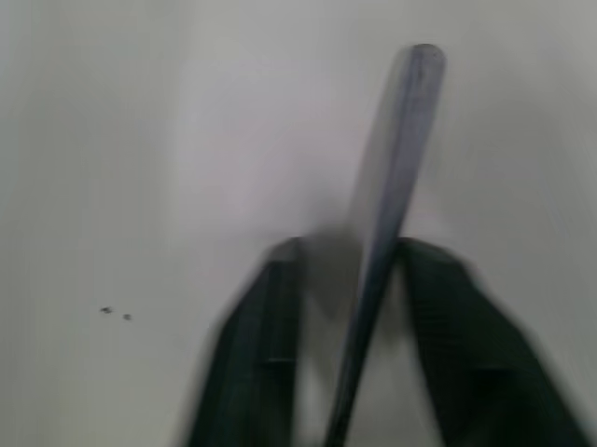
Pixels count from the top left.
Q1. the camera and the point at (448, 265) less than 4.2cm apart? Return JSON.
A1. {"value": false}

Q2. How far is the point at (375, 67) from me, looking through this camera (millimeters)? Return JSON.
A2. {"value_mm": 109}

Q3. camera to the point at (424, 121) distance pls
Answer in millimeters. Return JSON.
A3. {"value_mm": 94}

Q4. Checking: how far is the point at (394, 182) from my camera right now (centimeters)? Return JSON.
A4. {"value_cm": 9.2}

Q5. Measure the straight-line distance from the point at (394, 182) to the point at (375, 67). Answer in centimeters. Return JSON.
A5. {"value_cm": 4.0}

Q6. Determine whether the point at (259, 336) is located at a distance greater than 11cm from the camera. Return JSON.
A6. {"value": false}

